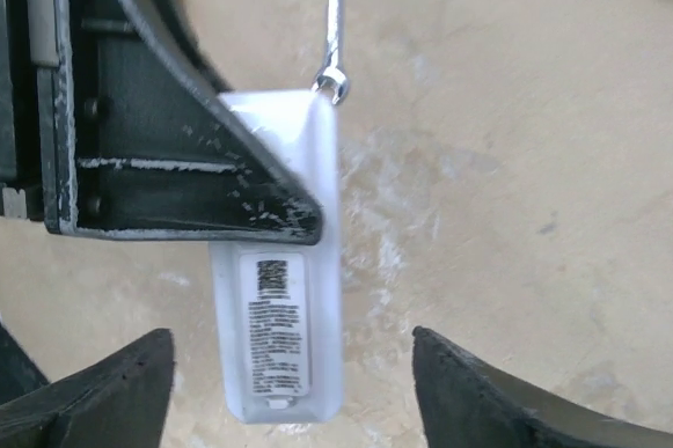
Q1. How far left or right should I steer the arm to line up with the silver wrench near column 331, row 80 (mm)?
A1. Right: 25 millimetres

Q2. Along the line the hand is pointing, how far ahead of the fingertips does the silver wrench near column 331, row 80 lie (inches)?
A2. 9.6 inches

